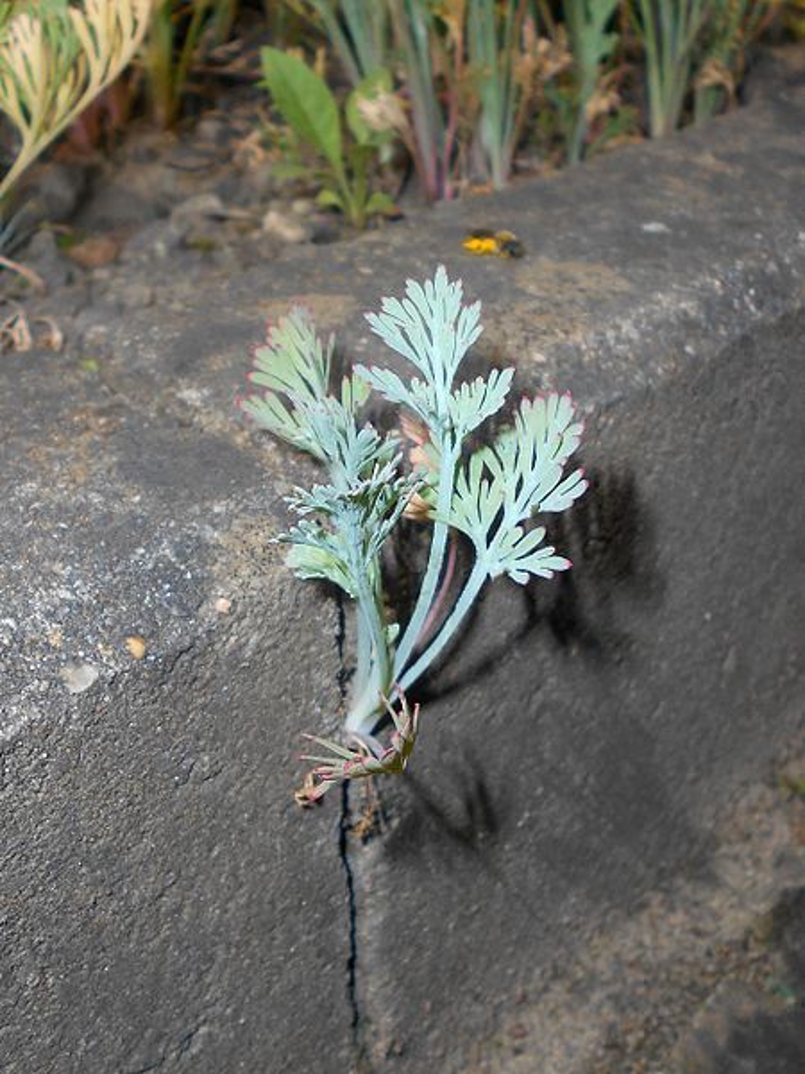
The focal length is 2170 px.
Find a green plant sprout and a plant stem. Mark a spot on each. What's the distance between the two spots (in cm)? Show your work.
Green plant sprout: at (419, 487), depth ≈ 42.6 cm
Plant stem: at (432, 561), depth ≈ 42.7 cm
Difference across the image ≈ 1.5 cm
Depth difference = 42.7 - 42.6 = 0.1 cm
Distance = √(difference across the image² + depth difference²) = √(1.5² + 0.1²) = 1.5 cm
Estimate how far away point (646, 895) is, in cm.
60.2
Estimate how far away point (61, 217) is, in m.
0.61
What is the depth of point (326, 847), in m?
0.48
